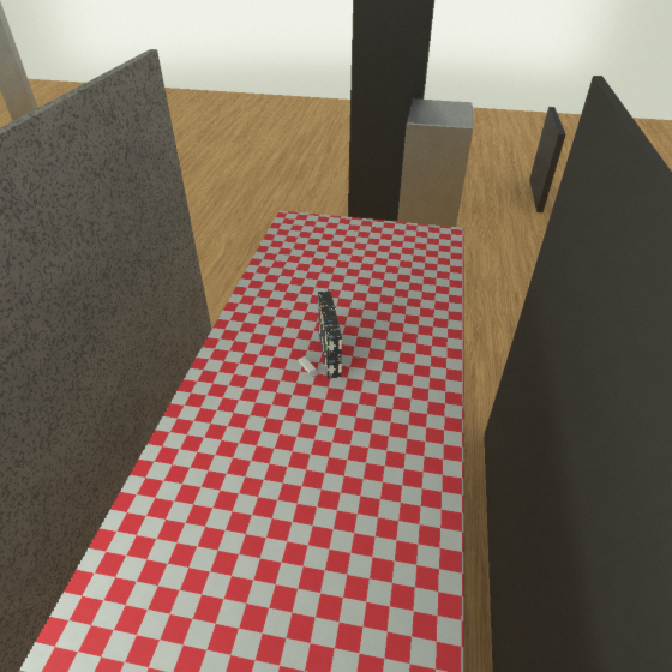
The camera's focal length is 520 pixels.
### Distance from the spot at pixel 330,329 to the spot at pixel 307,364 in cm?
~10.8 cm.

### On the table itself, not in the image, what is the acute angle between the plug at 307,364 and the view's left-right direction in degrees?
~57 deg.

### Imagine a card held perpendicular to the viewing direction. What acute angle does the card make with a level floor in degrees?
~49 deg.

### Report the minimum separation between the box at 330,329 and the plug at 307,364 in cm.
~1.5 cm.

